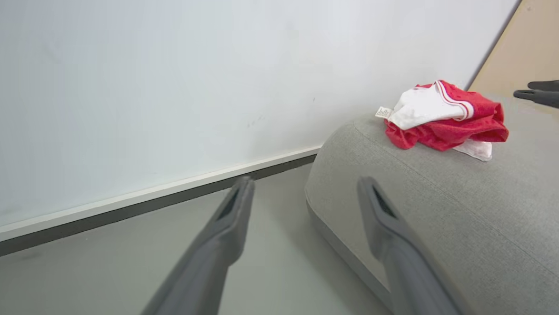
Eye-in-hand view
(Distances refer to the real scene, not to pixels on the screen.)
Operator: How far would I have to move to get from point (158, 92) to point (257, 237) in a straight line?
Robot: The distance is about 39.0cm.
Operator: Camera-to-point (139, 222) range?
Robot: Roughly 61.2cm from the viewpoint.
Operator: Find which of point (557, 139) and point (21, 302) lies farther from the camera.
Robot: My answer is point (557, 139).
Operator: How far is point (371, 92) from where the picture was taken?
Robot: The camera is 91.5cm from point (371, 92).
